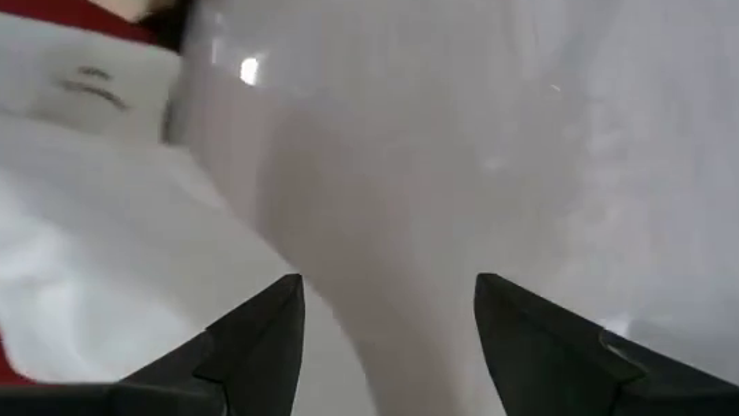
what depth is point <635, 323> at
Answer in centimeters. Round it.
15
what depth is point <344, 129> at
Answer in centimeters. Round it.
29
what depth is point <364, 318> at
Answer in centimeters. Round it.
23
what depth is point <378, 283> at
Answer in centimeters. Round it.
23
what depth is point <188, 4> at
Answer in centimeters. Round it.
51
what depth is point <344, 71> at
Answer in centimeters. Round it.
31
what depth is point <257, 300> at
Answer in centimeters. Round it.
9
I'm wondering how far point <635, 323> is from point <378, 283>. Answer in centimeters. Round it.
12
